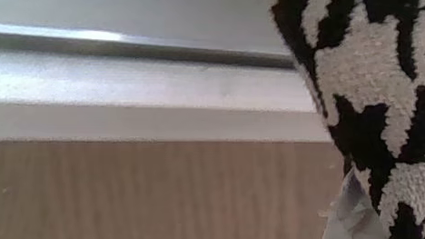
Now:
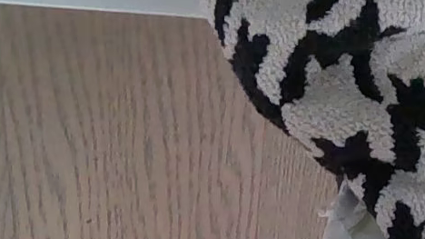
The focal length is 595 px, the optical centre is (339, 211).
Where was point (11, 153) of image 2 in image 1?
out of view
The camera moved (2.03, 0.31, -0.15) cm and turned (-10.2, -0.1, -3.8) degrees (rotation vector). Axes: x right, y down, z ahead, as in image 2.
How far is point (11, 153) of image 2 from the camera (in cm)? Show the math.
In image 1: out of view, so can't triangulate
Depth ≈ 28.1 cm
